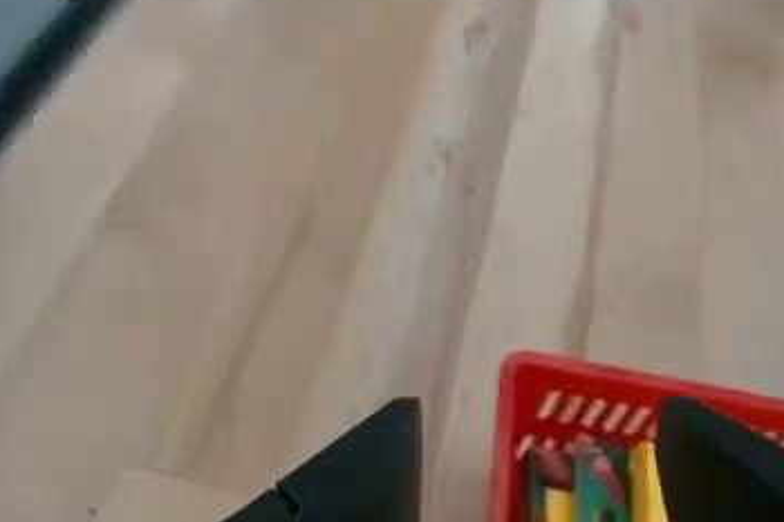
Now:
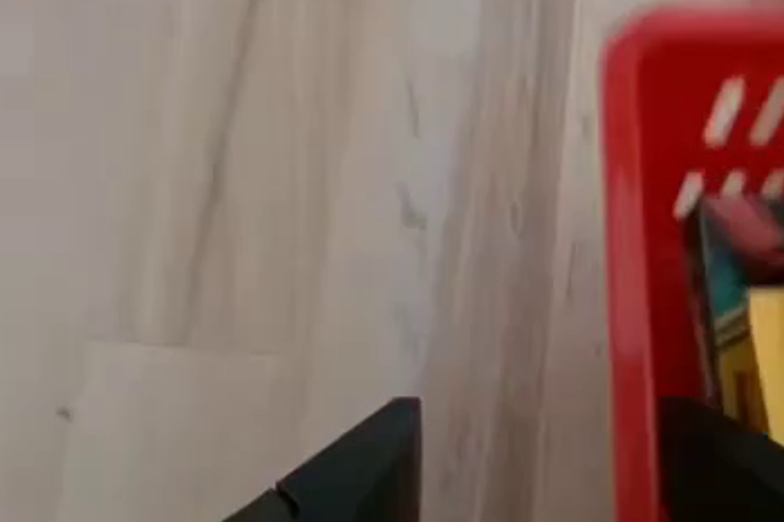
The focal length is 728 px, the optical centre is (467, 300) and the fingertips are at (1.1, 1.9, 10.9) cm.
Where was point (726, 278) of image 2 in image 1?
[536, 486]
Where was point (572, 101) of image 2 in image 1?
[458, 379]
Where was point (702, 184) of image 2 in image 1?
[533, 440]
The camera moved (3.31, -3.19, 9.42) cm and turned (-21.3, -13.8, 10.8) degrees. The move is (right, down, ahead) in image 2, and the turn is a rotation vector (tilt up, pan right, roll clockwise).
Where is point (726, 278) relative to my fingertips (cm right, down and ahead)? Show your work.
In image 1: (536, 486)
Lens distortion: small
Corrected for the turn = (536, 486) rotated by (21.3, 13.8, -10.8) degrees = (728, 180)
Shift in y = 180 − 278 = -98 px
Pixels from centre = 180 − 300 = -120 px
Depth = (focal length × move down − pixels from centre × move ahead) / shift = (728 × (-3.19) − (-120) × 9.42) / (-98) = (-2322.32 − (-1130.4)) / (-98) = -1191.92 / (-98) = 12.2 cm
Right of the camera = (x − centre x) × depth / focal length = (726 − 467) × 12.2 / 728 = 4.3 cm
Down from the camera = (y − centre y) × depth / focal length = (278 − 300) × 12.2 / 728 = -0.4 cm
Offset = (right, down, depth) − fingertips = (4.3, -0.4, 12.2) − (1.1, 1.9, 10.9) = (3.2, -2.3, 1.3) cm
Is that point where the fingertips would close? no
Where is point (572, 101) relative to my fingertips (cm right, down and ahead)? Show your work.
In image 1: (458, 379)
Lens distortion: small
Corrected for the turn = (458, 379) rotated by (21.3, 13.8, -10.8) degrees = (629, 85)
Shift in x = 629 − 572 = 57 px
Pixels from centre = 629 − 467 = 162 px
Depth = (focal length × move right − pixels from centre × move ahead) / shift = (728 × 3.31 − 162 × 9.42) / 57 = (2409.68 − 1526.04) / 57 = 883.64 / 57 = 15.5 cm
Right of the camera = (x − centre x) × depth / focal length = (572 − 467) × 15.5 / 728 = 2.2 cm
Down from the camera = (y − centre y) × depth / focal length = (101 − 300) × 15.5 / 728 = -4.2 cm
Offset = (right, down, depth) − fingertips = (2.2, -4.2, 15.5) − (1.1, 1.9, 10.9) = (1.1, -6.1, 4.6) cm
Is that point where the fingertips would close? no
